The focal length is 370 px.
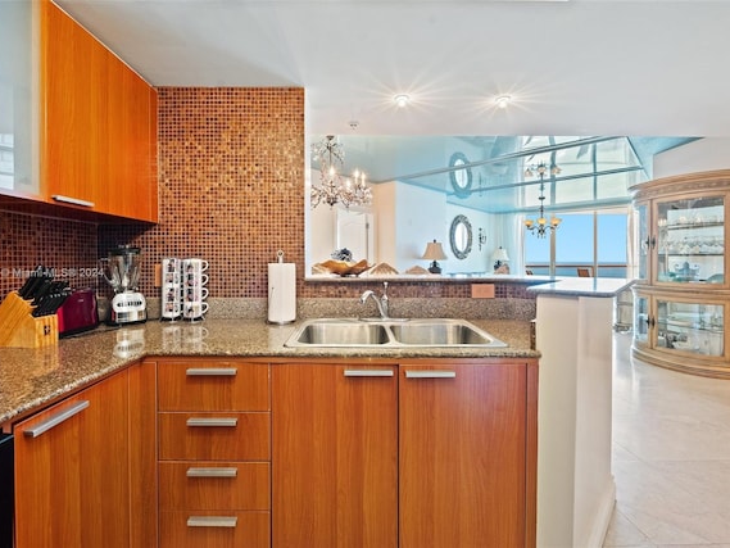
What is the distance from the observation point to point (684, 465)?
2327mm

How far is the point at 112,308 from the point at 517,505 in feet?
6.44

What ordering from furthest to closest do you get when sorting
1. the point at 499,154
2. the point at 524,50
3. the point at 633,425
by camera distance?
the point at 499,154
the point at 633,425
the point at 524,50

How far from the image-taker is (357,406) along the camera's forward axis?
54.6 inches

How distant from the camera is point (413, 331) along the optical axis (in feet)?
6.48

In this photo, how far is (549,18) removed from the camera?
1562 mm

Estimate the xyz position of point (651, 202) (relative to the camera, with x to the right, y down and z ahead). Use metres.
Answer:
(3.19, -0.81, 4.34)

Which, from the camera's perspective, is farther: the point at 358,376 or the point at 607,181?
the point at 607,181

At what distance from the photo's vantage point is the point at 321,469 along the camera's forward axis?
138 cm

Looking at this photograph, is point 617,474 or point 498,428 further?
point 617,474

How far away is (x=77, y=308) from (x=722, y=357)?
213 inches

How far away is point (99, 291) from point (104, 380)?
1138 mm

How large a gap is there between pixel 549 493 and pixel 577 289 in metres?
0.76

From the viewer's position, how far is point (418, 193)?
707 centimetres

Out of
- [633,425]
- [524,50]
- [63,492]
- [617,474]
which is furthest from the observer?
[633,425]

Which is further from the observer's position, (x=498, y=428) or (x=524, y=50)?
(x=524, y=50)

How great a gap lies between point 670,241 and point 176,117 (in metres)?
4.92

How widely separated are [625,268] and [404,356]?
8630mm

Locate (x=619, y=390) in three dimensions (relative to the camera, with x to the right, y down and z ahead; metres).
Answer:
(2.33, 1.07, 3.55)

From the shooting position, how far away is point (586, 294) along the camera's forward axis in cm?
135

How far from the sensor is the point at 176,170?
2.04m

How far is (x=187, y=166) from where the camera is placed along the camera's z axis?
80.3 inches

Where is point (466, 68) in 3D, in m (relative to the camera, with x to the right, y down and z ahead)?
(0.51, -1.05, 1.94)
